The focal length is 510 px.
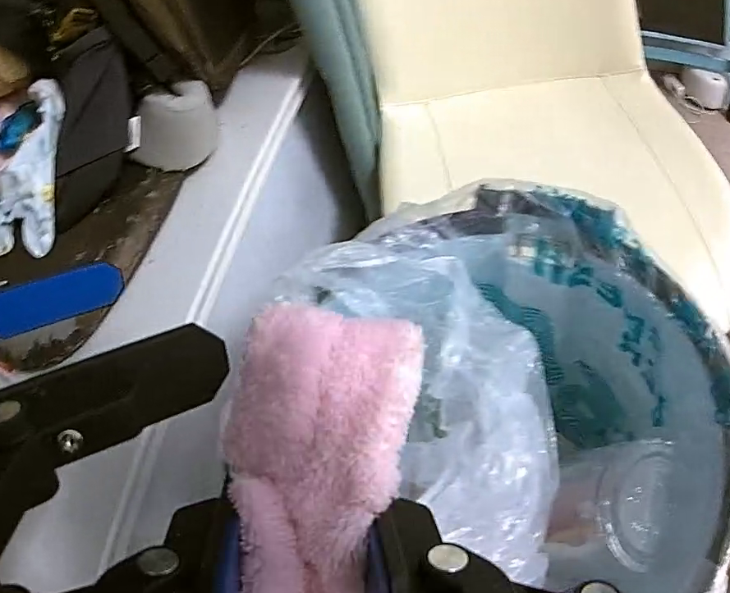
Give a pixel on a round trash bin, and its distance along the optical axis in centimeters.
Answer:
(708,408), 16.6 centimeters

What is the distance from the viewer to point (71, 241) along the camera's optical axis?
0.429 m

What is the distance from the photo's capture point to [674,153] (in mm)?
474

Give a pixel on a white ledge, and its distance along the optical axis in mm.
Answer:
[205, 228], 433 mm

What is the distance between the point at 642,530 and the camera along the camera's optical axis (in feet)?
0.523

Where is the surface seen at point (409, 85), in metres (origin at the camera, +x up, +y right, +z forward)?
(0.261, 0.060, 0.584)

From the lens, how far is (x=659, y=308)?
18.8 centimetres

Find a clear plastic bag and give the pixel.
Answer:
(475, 393)

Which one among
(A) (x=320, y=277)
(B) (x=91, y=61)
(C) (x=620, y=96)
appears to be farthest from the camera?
(C) (x=620, y=96)

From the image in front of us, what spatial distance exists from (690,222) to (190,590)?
1.738 feet

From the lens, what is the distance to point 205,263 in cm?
41.5

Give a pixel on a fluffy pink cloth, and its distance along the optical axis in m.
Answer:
(319, 457), 0.088 m

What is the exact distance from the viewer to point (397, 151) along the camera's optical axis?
0.573 meters

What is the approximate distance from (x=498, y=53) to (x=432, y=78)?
91 millimetres

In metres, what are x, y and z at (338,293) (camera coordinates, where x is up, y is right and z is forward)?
(0.001, -0.011, 0.213)

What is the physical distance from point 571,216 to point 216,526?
0.635ft

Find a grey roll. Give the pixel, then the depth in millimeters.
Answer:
[178,127], 411 millimeters

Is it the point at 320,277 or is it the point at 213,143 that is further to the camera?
the point at 213,143

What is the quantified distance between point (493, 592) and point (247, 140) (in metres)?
0.474

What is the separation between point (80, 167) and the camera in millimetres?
400

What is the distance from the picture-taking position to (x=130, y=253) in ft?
1.343
